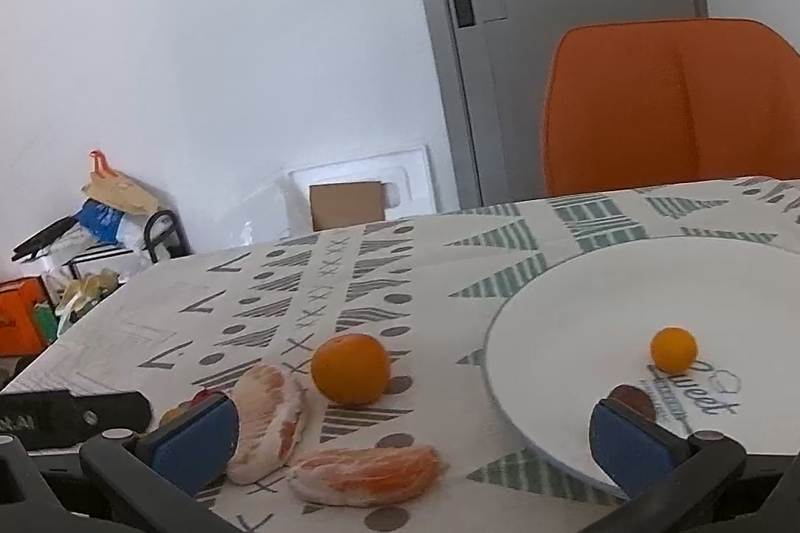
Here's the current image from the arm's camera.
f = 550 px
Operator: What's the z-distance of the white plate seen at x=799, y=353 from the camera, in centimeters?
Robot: 22.7 centimeters
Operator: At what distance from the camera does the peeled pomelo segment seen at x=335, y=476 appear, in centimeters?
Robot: 22.0 centimeters
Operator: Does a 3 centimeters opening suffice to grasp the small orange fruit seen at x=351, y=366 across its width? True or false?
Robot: False
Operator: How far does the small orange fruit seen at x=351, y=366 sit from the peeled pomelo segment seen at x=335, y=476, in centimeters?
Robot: 7.0 centimeters
